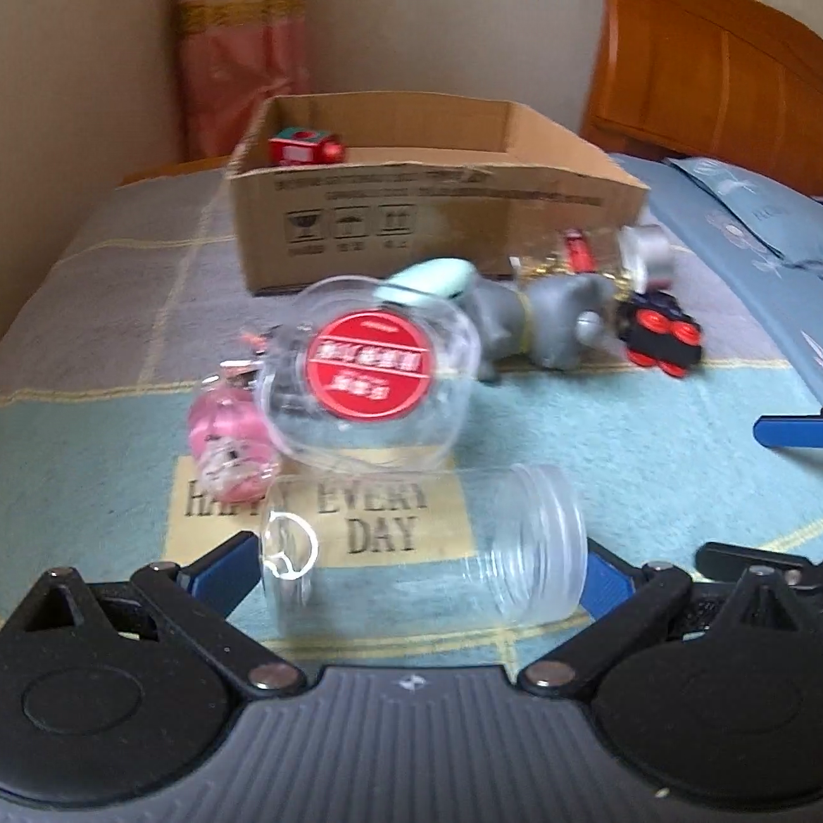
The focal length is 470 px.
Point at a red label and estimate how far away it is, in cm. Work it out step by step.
Pixel: (370, 367)
Endpoints: (306, 365), (433, 365)
Size in the image = 433 - 306 = 127 px
Real size ~ 4.4 cm
Depth = focal length * real size / size in the image = 470 * 4.4 / 127 = 16.3 cm
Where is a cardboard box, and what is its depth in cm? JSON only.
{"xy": [440, 175], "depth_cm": 22.3}
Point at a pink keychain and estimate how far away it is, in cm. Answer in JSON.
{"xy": [235, 455], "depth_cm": 16.3}
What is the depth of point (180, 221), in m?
0.318
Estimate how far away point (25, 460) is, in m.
0.173
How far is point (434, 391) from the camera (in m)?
0.162
